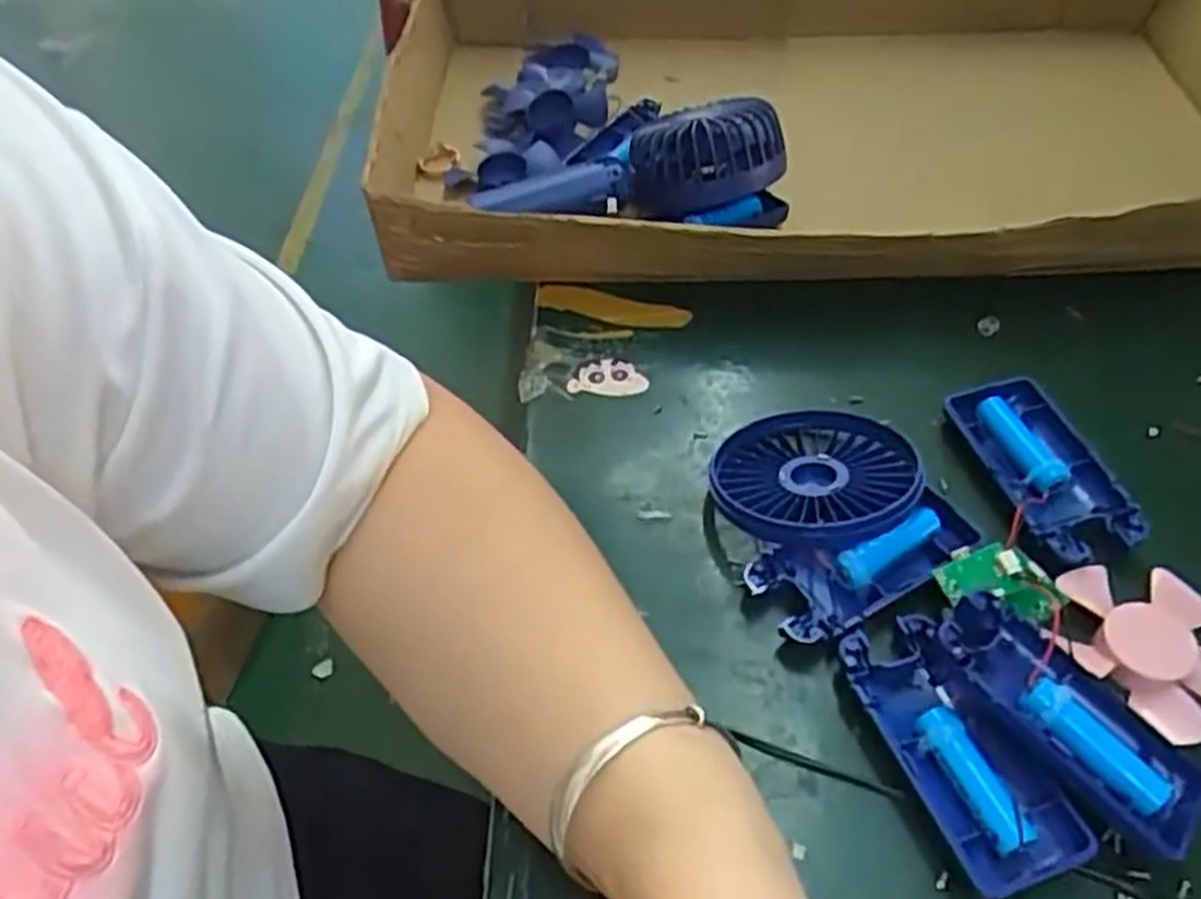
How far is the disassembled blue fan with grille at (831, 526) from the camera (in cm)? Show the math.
Edge pixels: (756, 420), (893, 602)
True span ≈ 9.6 cm
Apparent span = √((893 − 756)² + (602 − 420)²) = 228 px
Focal length ≈ 870 px
Depth = focal length × true span ÷ apparent span = 870 × 9.6 ÷ 228 = 36.6 cm
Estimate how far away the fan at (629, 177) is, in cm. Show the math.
Edge pixels: (477, 209), (771, 104)
True span ≈ 17.6 cm
Apparent span = √((771 − 477)² + (209 − 104)²) = 312 px
Depth = focal length × true span ÷ apparent span = 870 × 17.6 ÷ 312 = 49.1 cm
